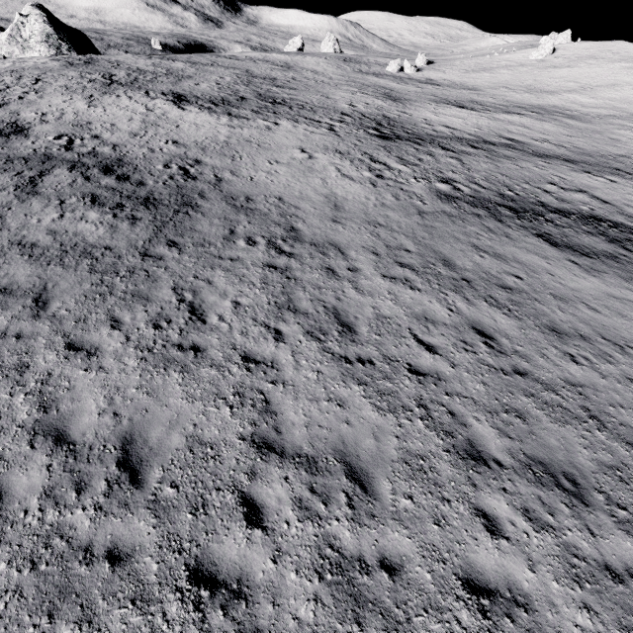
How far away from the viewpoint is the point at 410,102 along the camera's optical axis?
41.6 m

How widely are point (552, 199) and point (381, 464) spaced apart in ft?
67.8

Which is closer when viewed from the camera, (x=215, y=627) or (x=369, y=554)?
(x=215, y=627)

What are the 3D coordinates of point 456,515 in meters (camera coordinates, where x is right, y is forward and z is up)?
(2.46, 5.56, -3.50)

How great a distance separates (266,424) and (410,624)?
148 inches

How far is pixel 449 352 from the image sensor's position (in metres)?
8.53

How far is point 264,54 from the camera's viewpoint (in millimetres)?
70000

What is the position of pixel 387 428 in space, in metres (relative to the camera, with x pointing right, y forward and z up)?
(1.49, 6.68, -2.37)

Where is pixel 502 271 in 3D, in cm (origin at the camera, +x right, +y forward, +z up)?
(708, 1202, 171)

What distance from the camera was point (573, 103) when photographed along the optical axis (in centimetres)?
4762

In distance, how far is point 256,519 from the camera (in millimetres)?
5219

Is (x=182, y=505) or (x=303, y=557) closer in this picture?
(x=303, y=557)

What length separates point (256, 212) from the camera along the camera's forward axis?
13.7 m

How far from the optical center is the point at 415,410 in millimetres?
7070

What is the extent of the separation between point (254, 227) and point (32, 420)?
908 cm

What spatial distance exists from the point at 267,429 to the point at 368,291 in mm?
5604

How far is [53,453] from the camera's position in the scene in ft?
18.6

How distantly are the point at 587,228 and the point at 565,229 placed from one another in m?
1.45

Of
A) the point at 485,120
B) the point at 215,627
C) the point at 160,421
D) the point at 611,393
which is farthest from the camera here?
the point at 485,120

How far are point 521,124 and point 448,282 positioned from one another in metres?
38.1

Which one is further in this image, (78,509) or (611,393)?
(611,393)

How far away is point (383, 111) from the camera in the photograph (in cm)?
3584

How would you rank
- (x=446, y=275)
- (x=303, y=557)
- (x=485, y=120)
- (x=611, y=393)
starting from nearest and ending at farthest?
1. (x=303, y=557)
2. (x=611, y=393)
3. (x=446, y=275)
4. (x=485, y=120)
